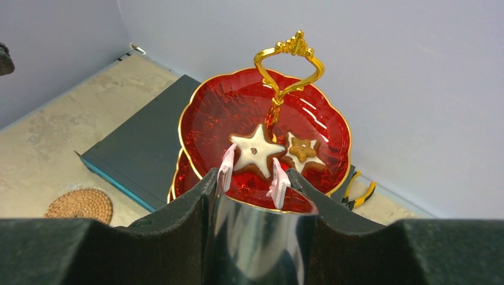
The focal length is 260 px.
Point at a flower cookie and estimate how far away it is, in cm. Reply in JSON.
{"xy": [258, 149], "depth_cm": 20.9}
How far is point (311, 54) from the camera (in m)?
0.172
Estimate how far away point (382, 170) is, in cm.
54.6
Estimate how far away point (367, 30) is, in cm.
39.2
